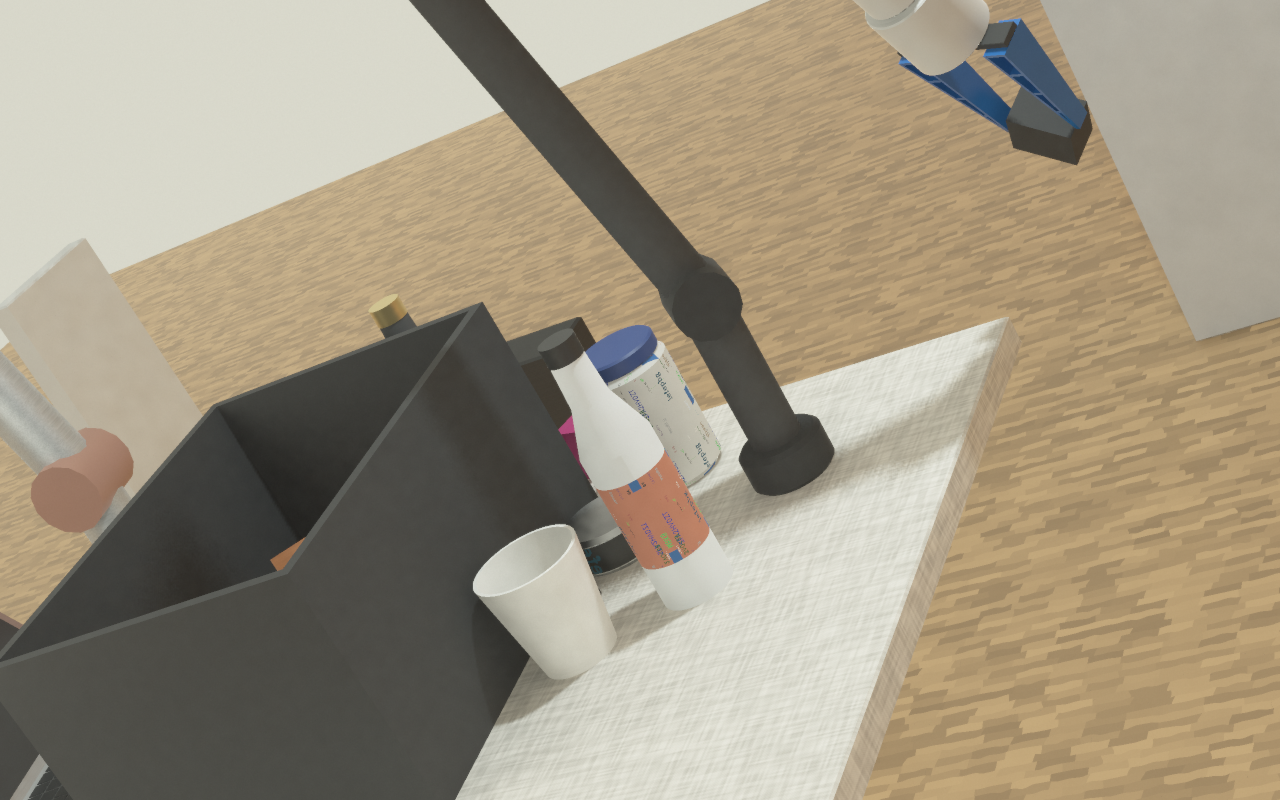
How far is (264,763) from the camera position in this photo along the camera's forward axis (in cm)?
158.1

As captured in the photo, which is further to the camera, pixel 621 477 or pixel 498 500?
pixel 498 500

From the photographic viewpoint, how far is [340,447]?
1.916 metres

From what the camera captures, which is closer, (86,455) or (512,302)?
(86,455)

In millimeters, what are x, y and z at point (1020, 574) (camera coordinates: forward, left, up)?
(2881, -507, -233)

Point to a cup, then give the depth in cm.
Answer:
[549,603], 160.9 cm

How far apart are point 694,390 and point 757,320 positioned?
0.239 meters

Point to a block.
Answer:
(1046,130)

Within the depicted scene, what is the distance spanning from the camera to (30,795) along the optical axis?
1936 millimetres

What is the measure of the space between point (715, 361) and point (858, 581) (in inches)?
9.53

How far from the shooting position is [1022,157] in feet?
13.865

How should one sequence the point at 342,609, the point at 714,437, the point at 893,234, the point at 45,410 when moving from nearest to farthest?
the point at 342,609
the point at 714,437
the point at 45,410
the point at 893,234

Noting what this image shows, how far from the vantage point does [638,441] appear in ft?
5.248

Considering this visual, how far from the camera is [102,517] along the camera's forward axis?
85.07 inches

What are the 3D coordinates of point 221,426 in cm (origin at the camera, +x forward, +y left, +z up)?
(193.0, 37.4, -2.4)

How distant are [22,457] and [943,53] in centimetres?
104.4

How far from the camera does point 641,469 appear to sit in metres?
1.603

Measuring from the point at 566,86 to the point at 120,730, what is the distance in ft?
17.312

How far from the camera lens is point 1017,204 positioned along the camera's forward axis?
4.026 meters
